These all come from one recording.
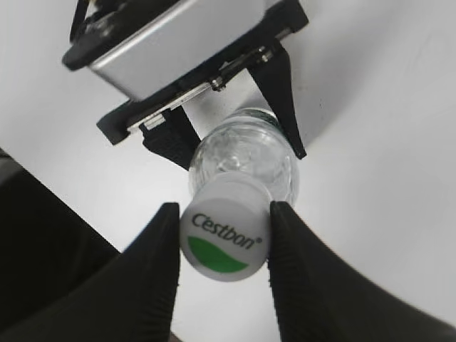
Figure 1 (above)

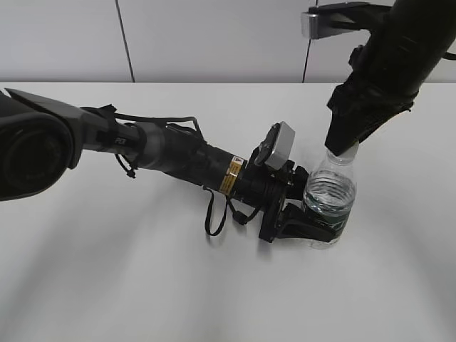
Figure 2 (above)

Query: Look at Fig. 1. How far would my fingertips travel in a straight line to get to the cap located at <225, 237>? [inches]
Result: Around 0.7 inches.
